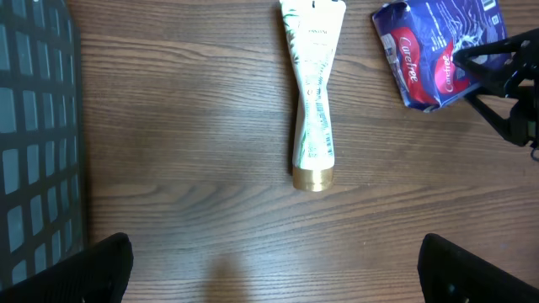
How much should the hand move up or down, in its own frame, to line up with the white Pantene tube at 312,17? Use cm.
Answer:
About 7.4 cm up.
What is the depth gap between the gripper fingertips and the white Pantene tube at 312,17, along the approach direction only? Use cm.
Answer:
Estimated 24.5 cm.
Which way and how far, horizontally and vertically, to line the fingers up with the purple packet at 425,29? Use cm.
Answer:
16.2 cm right and 6.3 cm up in the gripper's own frame.
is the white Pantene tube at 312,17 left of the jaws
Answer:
no
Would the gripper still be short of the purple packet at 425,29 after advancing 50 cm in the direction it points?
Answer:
no
